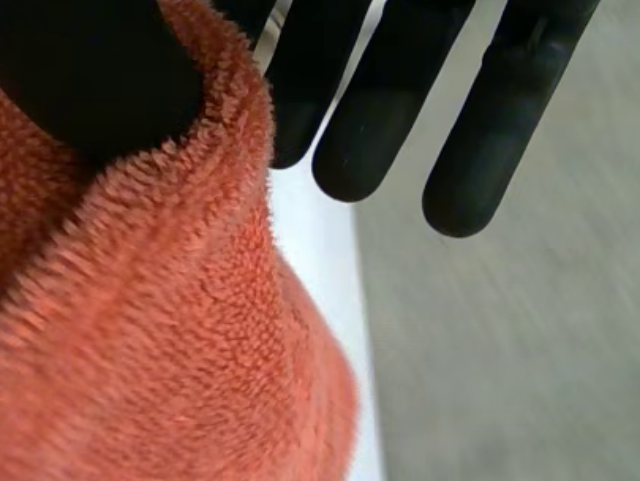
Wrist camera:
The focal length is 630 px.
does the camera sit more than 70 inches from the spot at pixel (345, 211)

no

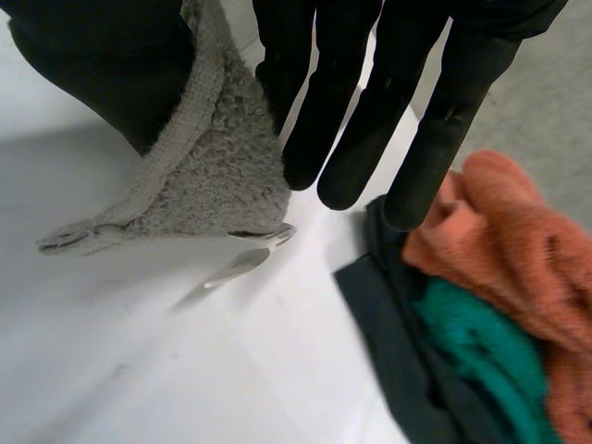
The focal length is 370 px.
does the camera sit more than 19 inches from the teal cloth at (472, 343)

no

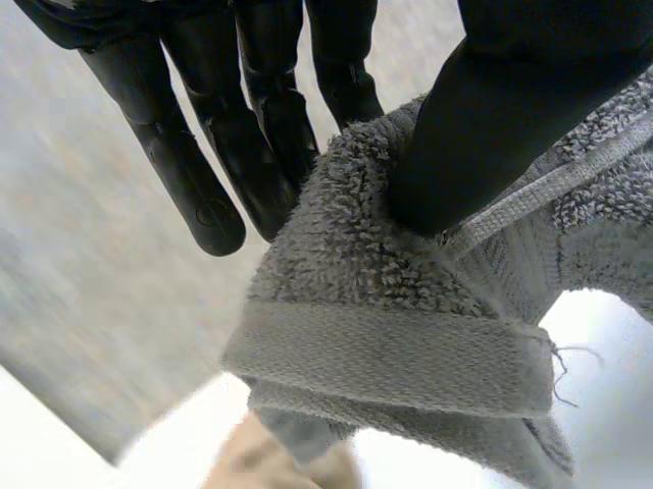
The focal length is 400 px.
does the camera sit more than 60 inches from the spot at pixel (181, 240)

no

